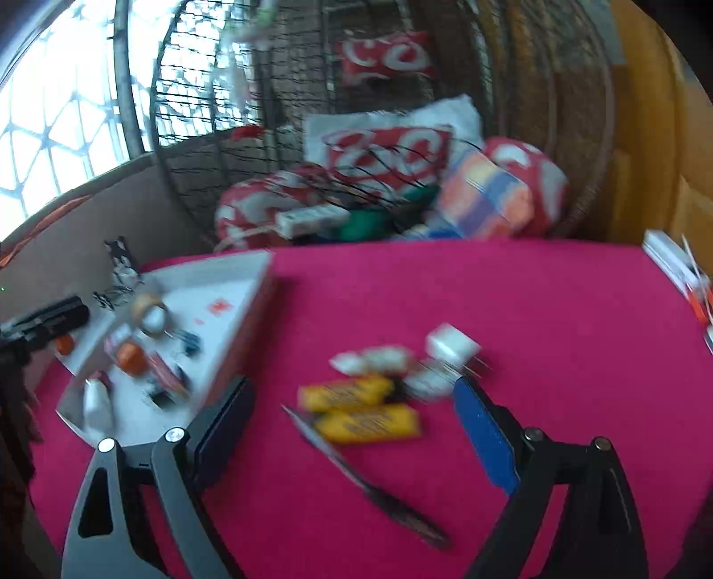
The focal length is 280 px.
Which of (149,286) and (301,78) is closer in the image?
(149,286)

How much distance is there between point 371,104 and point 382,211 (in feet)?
1.938

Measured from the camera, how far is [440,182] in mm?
649

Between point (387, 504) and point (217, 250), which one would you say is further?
point (217, 250)

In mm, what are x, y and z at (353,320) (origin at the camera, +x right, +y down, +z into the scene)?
(-1, 21, 286)

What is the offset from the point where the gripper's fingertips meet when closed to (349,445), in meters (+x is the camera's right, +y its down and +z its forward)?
(-0.004, 0.068, 0.050)

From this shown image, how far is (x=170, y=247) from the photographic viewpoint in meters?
0.670

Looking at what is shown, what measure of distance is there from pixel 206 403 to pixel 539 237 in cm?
46.0

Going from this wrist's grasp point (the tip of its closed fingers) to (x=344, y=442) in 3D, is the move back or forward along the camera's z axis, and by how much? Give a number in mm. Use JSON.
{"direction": "forward", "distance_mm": 48}

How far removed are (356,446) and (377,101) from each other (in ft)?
3.346

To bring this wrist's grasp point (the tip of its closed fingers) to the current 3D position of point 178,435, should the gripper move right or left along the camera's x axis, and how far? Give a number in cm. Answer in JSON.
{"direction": "left", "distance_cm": 5.4}

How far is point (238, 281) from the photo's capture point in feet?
1.272

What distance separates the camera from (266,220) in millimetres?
494

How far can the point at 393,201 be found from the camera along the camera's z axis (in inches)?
22.04

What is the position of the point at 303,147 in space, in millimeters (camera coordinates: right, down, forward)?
(-169, -511, 803)

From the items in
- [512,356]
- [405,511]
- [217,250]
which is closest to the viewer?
[405,511]

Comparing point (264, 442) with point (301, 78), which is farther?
point (301, 78)

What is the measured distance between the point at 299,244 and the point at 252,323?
9.35 inches

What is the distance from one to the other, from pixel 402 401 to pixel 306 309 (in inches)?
6.34

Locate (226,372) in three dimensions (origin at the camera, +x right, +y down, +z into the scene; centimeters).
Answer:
(-11.6, 6.5, 22.3)

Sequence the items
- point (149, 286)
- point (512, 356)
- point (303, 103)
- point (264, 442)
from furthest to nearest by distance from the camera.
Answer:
point (303, 103)
point (149, 286)
point (512, 356)
point (264, 442)

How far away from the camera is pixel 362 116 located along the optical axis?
0.784 metres

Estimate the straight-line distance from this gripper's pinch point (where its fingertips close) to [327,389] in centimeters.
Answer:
8.9

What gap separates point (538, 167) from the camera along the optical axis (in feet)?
1.008

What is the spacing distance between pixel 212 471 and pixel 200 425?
0.016m

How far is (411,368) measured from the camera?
213mm

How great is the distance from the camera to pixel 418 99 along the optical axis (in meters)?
0.753
